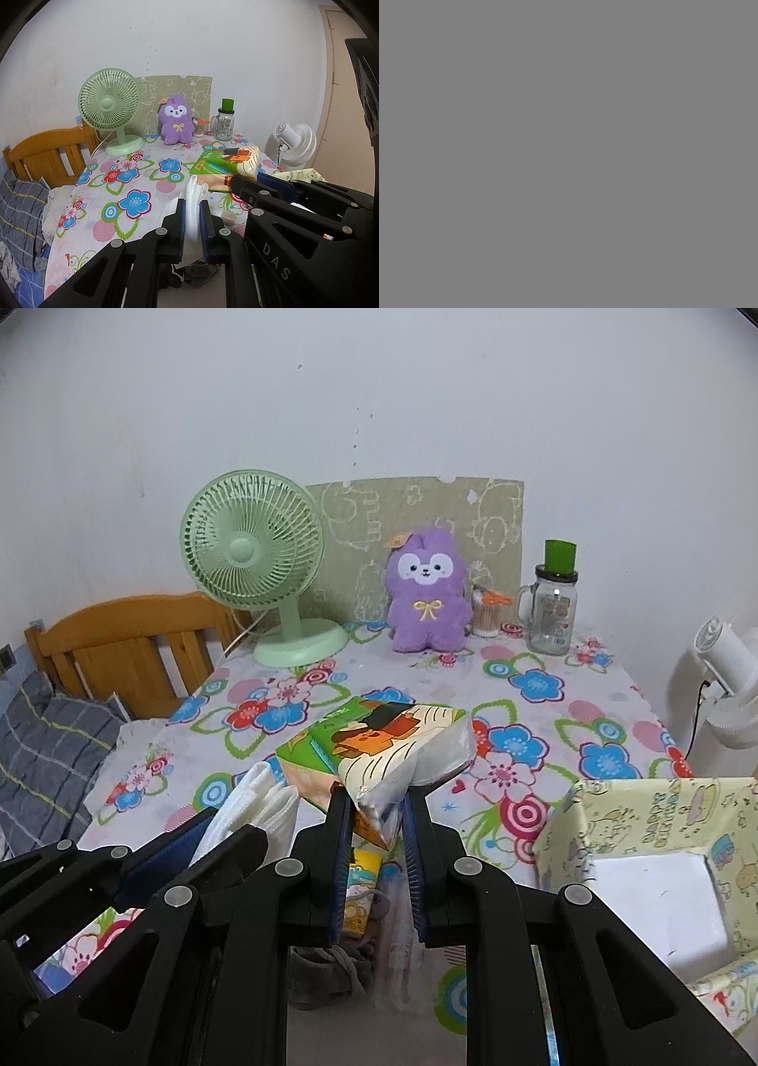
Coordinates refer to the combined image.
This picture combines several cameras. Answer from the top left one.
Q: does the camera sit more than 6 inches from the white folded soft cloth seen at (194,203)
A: No.
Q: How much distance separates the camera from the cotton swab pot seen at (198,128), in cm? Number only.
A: 64.8
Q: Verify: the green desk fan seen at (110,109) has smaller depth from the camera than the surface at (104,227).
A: No.
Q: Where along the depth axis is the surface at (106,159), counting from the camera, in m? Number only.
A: 0.489
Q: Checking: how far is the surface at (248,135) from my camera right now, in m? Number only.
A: 0.832
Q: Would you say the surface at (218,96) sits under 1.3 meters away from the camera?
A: Yes.
